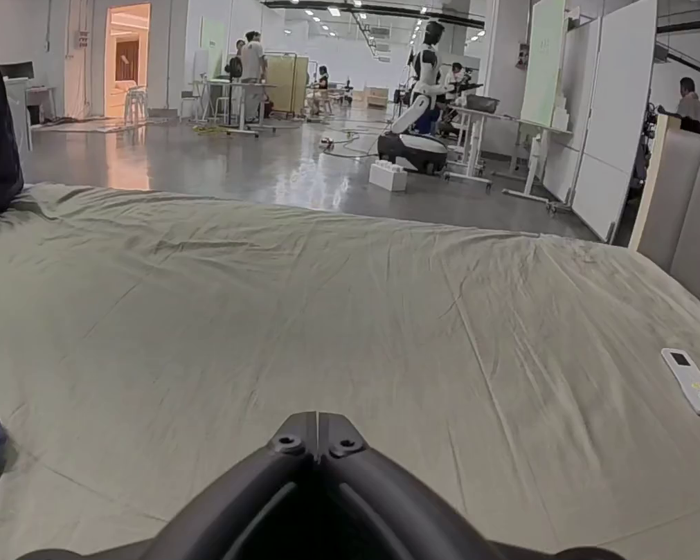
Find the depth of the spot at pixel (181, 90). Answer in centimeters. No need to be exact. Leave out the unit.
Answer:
589
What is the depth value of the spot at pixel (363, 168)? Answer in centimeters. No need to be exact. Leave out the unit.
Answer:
383
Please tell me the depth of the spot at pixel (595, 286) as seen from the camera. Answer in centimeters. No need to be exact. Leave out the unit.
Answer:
69
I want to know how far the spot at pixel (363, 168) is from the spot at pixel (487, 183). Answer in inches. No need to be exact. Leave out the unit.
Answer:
50
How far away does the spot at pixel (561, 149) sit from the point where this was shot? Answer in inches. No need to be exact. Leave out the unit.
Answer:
136
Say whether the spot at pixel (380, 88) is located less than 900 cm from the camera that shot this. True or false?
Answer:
True.
